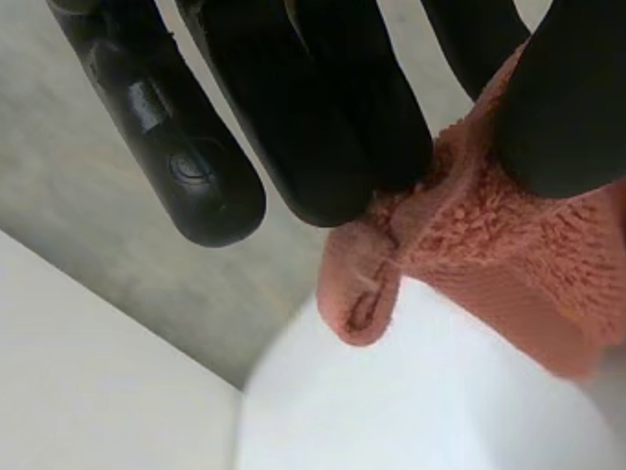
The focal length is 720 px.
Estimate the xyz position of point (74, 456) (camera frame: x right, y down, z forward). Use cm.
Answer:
(-14.8, 13.9, 47.2)

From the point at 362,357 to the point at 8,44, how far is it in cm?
39.2

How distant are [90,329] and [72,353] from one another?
46mm

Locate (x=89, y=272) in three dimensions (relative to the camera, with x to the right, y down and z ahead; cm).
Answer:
(-19.7, 3.3, 67.0)

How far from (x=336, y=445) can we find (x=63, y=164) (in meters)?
0.368

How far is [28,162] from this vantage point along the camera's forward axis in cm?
64.3

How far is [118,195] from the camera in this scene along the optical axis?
65.2 centimetres

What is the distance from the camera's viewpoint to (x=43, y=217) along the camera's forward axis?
0.656 meters

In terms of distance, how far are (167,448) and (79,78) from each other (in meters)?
0.310

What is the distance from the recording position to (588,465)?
0.225 metres

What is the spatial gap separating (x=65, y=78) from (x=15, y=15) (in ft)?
0.194

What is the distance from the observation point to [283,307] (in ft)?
2.246

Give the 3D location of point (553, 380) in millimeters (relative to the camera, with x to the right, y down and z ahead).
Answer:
(93, 56, 269)

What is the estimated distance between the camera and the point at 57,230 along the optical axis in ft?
2.164

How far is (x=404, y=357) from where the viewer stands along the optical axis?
40.5 centimetres

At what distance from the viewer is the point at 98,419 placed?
517mm

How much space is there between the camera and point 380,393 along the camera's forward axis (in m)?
0.403
